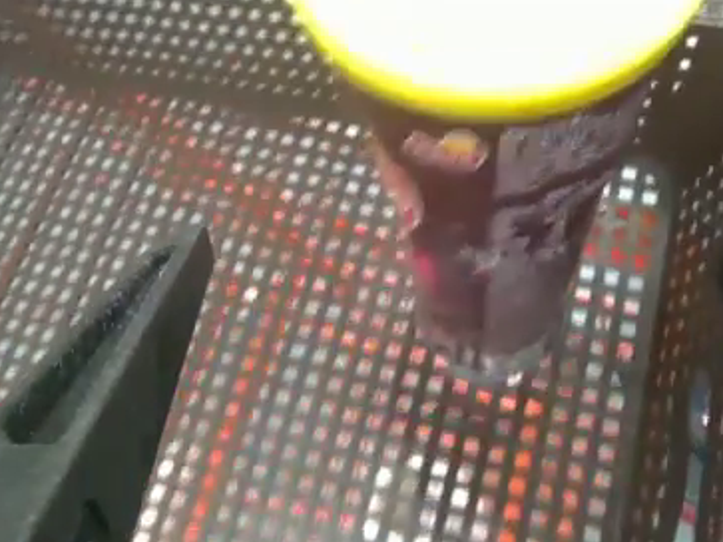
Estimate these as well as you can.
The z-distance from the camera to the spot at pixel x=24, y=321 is 13.5 inches.
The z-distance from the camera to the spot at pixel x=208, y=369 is 12.4 inches.
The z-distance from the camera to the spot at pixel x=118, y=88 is 15.0 inches.
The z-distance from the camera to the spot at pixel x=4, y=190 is 14.8 inches.
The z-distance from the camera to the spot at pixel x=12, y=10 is 14.0 inches.
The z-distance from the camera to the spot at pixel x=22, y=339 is 13.4 inches.
